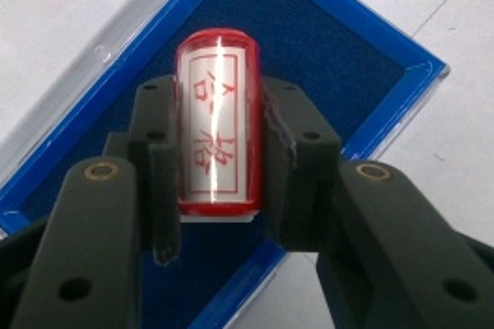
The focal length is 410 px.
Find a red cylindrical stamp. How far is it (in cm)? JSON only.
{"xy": [217, 81], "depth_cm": 10.2}
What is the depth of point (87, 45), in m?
0.15
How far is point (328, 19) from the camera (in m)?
0.13
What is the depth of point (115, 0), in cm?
15.6
